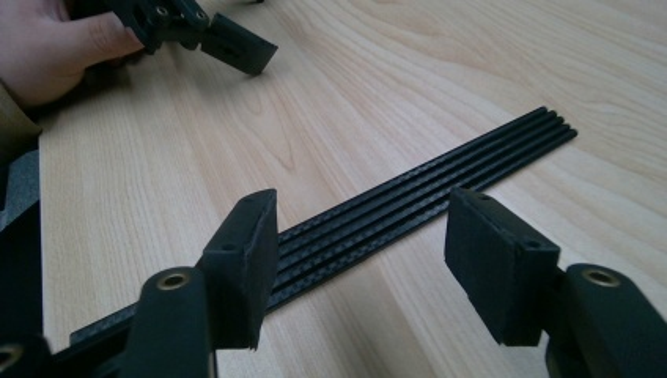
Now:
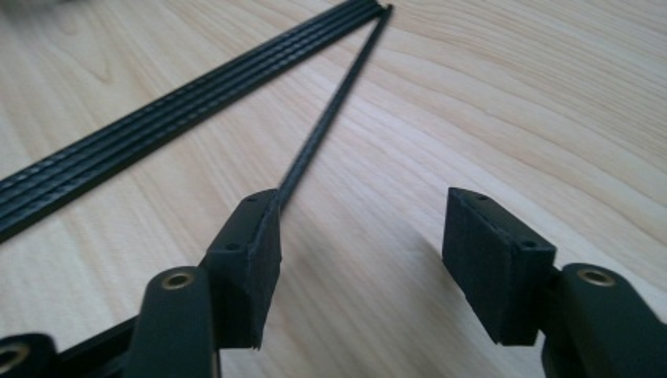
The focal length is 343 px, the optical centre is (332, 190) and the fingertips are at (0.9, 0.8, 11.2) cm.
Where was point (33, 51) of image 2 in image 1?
[226, 127]
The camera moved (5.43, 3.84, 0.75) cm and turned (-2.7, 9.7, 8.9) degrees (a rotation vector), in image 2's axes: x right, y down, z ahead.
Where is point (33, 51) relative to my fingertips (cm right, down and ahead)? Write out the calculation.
Match in image 1: (226, 127)
Lens distortion: small
Corrected for the turn = (226, 127) rotated by (2.7, -9.7, -8.9) degrees = (146, 128)
Disparity in x = 146 - 33 = 113 px
Pixels from centre = 146 - 332 = -186 px
Depth = (focal length · move right - pixels from centre · move ahead) / disparity = (343 · 5.43 - (-186) · 0.75) / 113 = (1862.49 - (-139.5)) / 113 = 2001.99 / 113 = 17.7 cm
Right of the camera ≈ -15.6 cm
Down from the camera ≈ -7.2 cm
Offset = (right, down, depth) - fingertips = (-15.6, -7.2, 17.7) - (0.9, 0.8, 11.2) = (-16.5, -8.0, 6.5) cm
Would closing now pinch that exact spot? no
